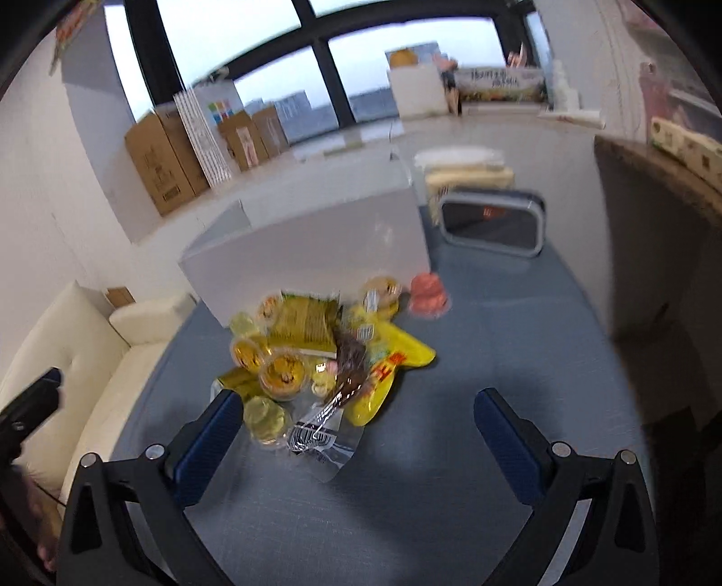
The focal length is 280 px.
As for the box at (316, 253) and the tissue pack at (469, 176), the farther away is the tissue pack.
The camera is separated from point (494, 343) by 21.9 centimetres.
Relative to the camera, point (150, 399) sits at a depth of 29.1 centimetres.
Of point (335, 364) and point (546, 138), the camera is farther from point (546, 138).
